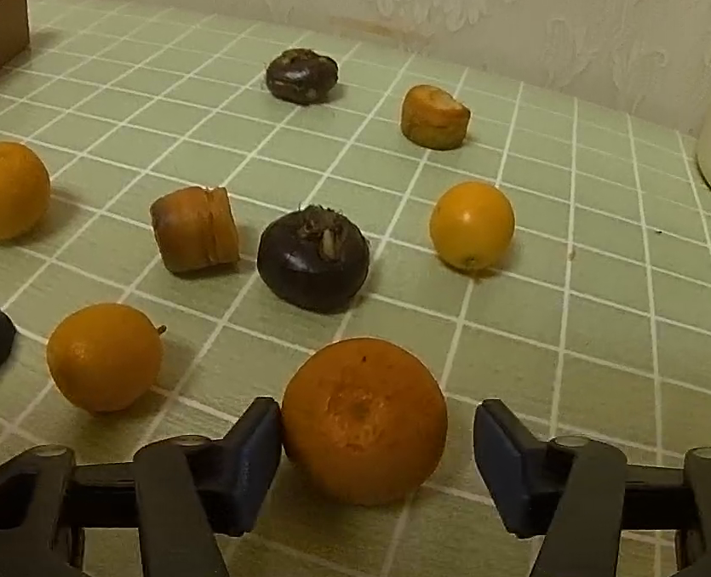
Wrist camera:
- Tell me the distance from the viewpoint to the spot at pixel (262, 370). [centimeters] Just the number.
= 20.0
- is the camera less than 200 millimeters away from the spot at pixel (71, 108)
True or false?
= False
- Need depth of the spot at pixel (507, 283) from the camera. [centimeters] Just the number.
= 24.7
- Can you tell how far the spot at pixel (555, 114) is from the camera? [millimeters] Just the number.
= 375
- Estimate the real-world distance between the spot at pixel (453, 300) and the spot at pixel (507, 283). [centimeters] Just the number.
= 2.7
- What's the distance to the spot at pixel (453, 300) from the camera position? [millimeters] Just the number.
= 235
